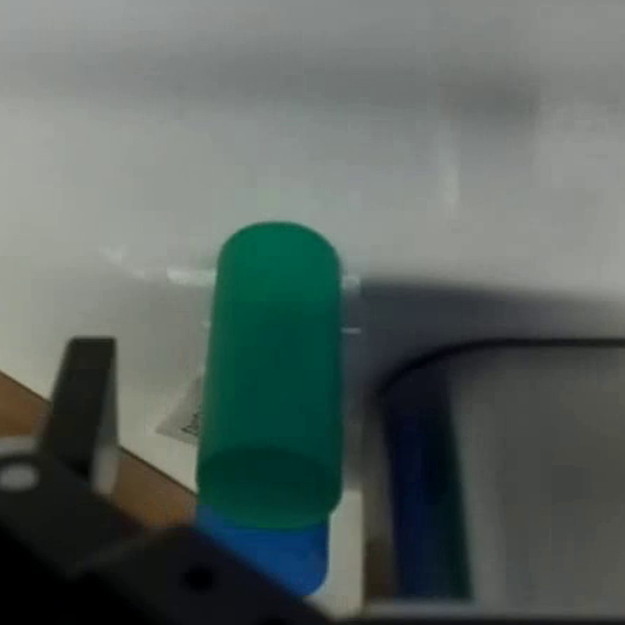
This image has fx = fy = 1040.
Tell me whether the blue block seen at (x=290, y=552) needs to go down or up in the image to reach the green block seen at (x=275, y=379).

up

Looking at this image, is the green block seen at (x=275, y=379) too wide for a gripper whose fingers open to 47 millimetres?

no

